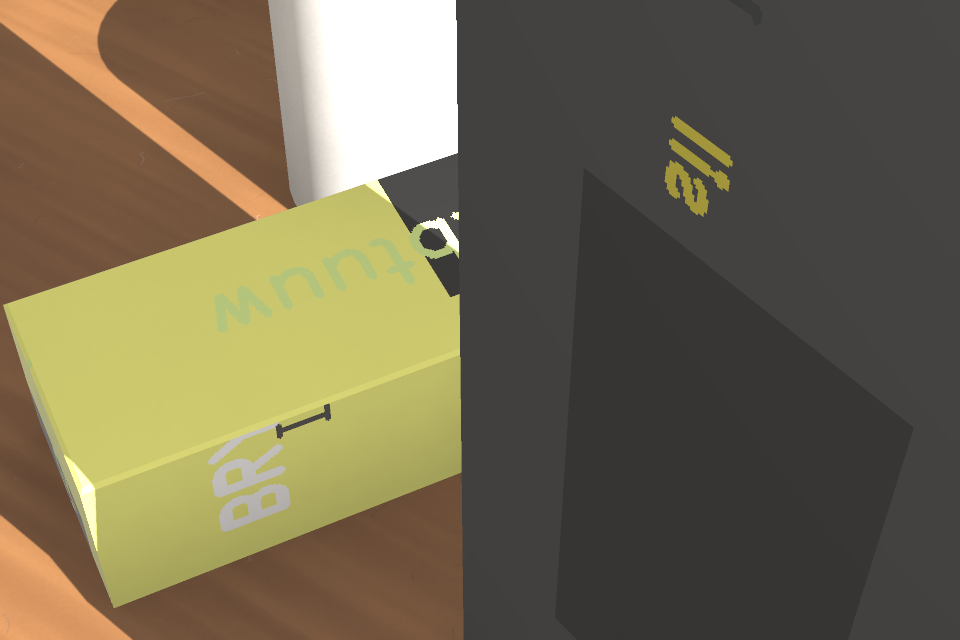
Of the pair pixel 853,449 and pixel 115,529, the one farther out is pixel 115,529.
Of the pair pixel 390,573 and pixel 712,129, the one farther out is pixel 390,573.
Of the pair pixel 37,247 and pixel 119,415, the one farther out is pixel 37,247.
